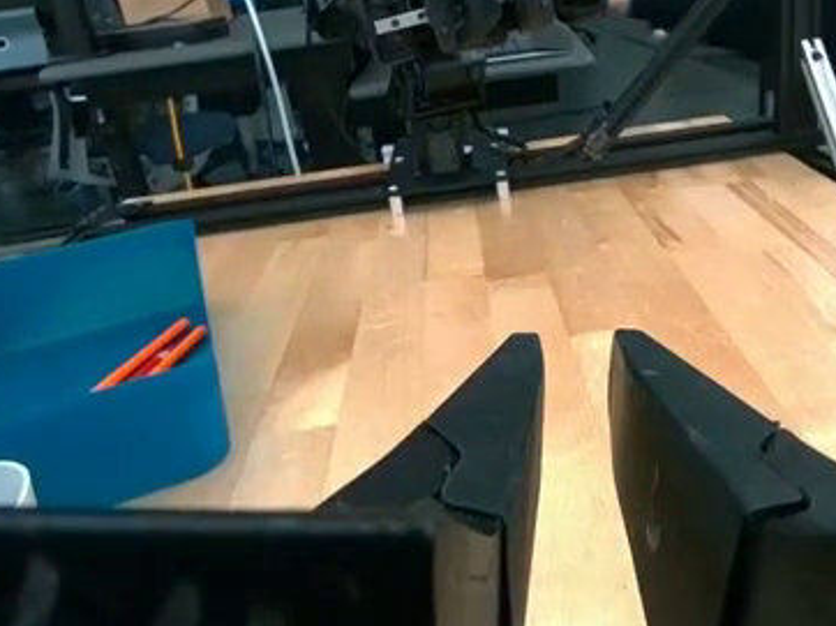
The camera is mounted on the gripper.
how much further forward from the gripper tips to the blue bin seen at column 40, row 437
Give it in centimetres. Something like 19.5 centimetres.
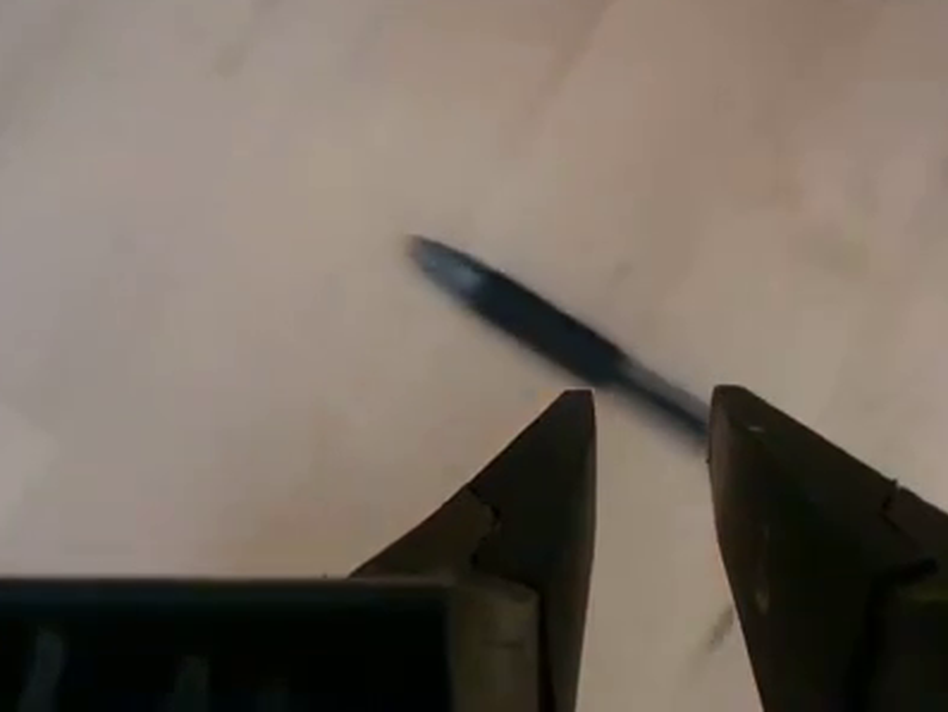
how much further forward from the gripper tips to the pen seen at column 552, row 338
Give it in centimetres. Something like 6.5 centimetres.
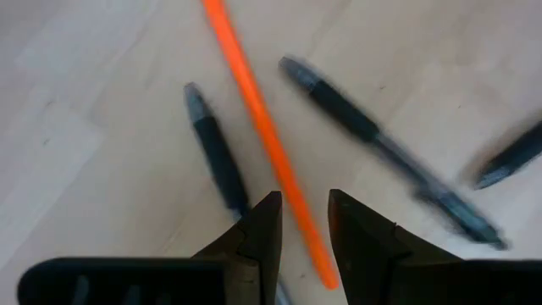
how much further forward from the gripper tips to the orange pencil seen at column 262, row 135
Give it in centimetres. Something like 2.2 centimetres.
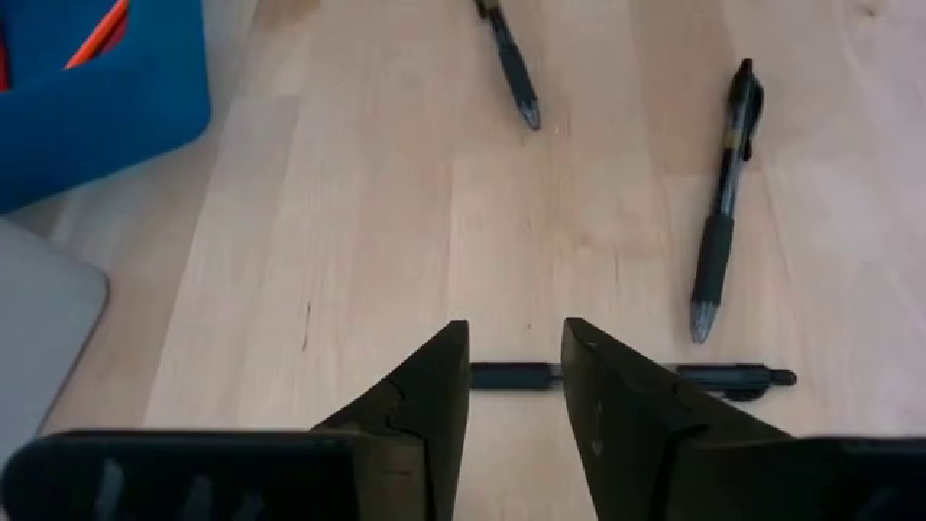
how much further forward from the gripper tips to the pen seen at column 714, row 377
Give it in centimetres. Something like 5.5 centimetres.
